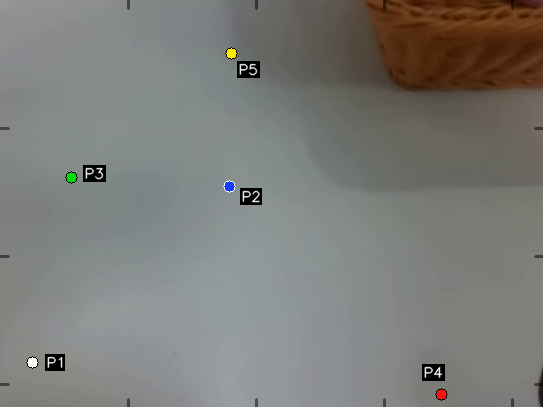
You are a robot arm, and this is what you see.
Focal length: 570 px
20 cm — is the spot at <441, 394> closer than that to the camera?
No.
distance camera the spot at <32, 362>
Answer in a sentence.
The spot at <32, 362> is at a depth of 32.3 cm.
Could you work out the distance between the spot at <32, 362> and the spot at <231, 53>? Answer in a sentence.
From the spot at <32, 362> to the spot at <231, 53> it is 25.6 cm.
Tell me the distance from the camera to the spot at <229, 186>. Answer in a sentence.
The depth at the spot at <229, 186> is 38.2 cm.
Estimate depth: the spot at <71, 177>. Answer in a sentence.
From the lens, the spot at <71, 177> is about 37.6 cm away.
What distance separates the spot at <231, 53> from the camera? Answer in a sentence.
From where the picture was taken, the spot at <231, 53> is about 43.8 cm away.
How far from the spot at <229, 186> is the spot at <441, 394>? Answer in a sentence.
The distance separating the spot at <441, 394> and the spot at <229, 186> is roughly 17.4 cm.
